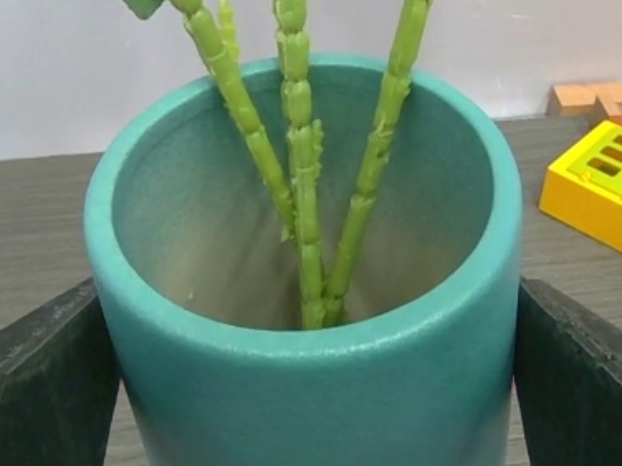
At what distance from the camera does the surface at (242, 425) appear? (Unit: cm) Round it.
It's about 10 cm away.

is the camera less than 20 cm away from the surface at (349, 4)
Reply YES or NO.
NO.

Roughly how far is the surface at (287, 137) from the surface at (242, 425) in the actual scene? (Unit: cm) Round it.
Roughly 6 cm in a straight line.

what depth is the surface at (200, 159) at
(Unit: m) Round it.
0.14 m.

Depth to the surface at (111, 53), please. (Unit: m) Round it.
About 0.46 m from the camera.

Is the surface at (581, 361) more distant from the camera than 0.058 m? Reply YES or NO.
YES.

